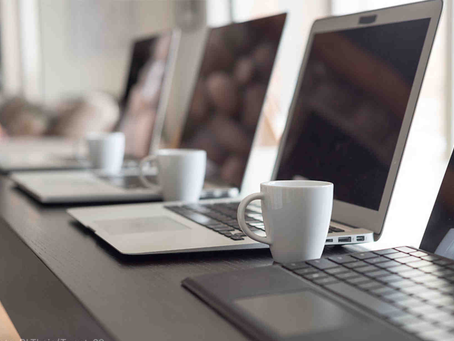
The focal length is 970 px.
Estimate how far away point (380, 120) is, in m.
0.92
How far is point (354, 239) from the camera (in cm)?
86.5
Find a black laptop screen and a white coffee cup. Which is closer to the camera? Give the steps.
Black laptop screen: pixel (352, 108), depth ≈ 96.2 cm
White coffee cup: pixel (292, 217), depth ≈ 77.9 cm
Comparison: 77.9 < 96.2
Answer: white coffee cup
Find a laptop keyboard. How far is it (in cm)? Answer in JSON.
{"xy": [226, 217], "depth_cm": 93.9}
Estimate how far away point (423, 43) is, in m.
0.89
